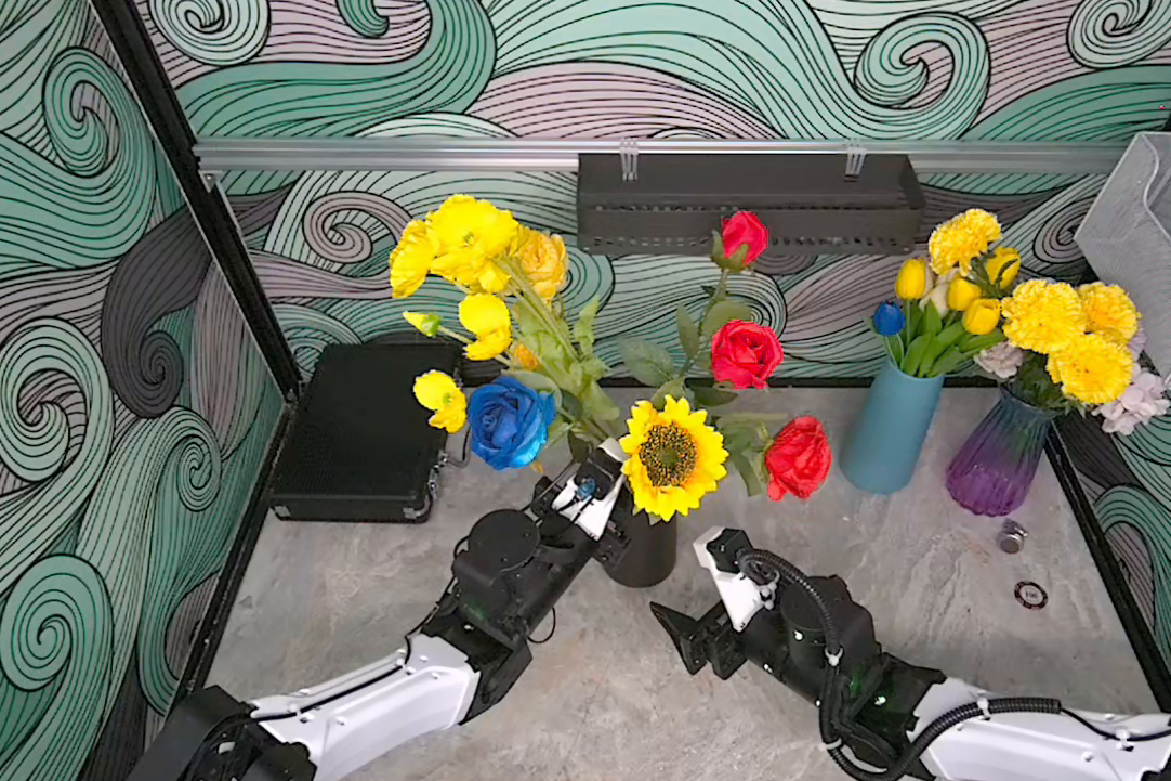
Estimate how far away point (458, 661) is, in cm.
61.2
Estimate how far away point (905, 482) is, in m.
1.104
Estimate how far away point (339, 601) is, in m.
0.992
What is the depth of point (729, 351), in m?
0.625
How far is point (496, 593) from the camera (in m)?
0.614
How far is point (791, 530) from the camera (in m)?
1.064
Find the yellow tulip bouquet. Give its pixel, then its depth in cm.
(925, 328), 89.1 cm
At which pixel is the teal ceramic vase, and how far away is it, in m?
(887, 439), 1.041 m
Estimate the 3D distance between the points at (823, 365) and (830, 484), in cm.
23.3
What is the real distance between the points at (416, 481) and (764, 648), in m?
0.545
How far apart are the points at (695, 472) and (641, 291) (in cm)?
57.8
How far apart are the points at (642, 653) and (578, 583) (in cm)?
12.6
